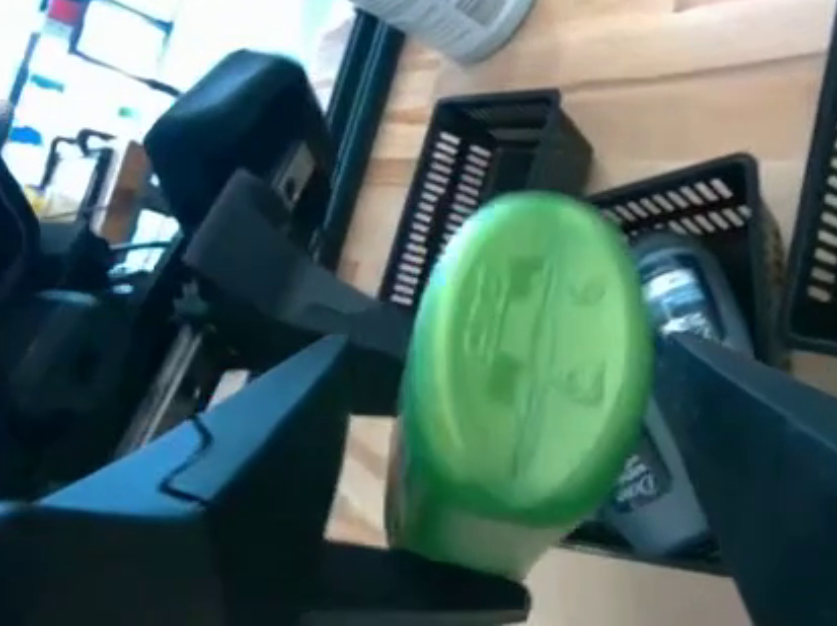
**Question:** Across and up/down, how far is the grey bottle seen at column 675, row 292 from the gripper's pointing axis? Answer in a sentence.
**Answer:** You'd move 7.4cm right and 4.6cm down.

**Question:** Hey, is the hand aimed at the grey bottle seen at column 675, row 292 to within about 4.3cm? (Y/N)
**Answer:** N

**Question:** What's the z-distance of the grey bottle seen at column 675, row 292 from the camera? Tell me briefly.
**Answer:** 25.8cm from the camera.

